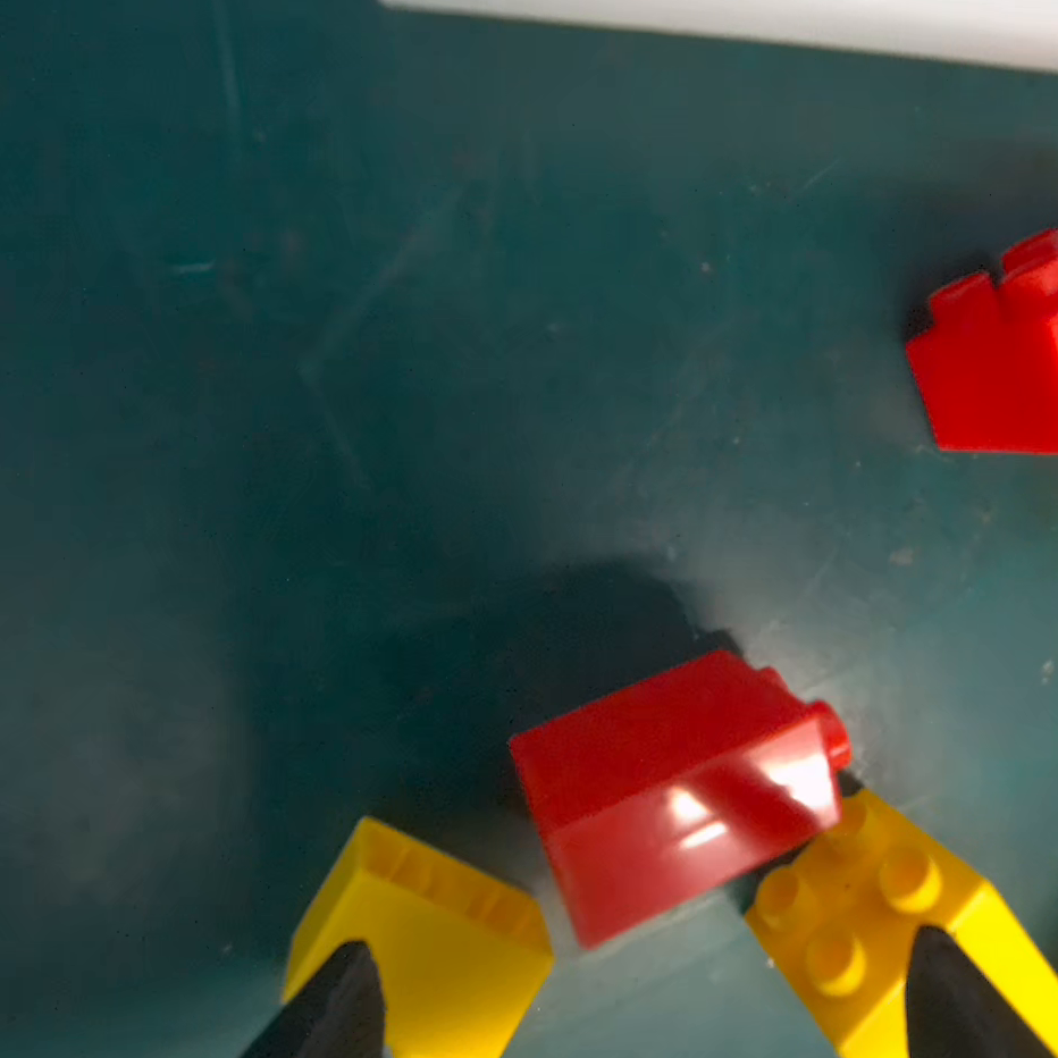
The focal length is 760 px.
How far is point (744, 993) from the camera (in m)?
0.138
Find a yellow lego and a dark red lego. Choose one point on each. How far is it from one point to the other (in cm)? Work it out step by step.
Yellow lego: at (422, 949), depth ~ 10.3 cm
Dark red lego: at (672, 790), depth ~ 9.6 cm
Offset in the image plane ~ 4.0 cm
Depth offset = 10.3 - 9.6 = 0.7 cm
Straight-line distance = sqrt(offset in the image plane**2 + depth offset**2) = sqrt(4.0**2 + 0.7**2) = 4.1 cm
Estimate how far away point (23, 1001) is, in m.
0.104
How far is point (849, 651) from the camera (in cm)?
13.5
